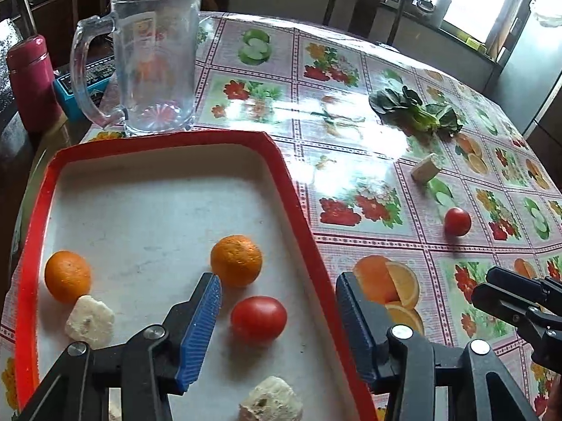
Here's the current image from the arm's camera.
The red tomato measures 0.034 metres across.
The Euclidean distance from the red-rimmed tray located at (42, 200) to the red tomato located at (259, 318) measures 0.188 metres.
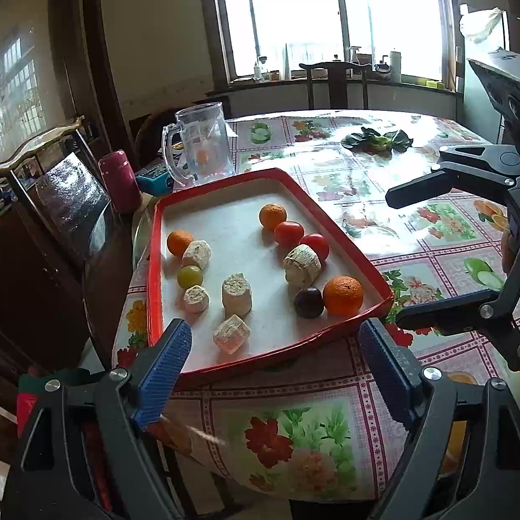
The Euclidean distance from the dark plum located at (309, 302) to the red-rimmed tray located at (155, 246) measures 0.198 metres.
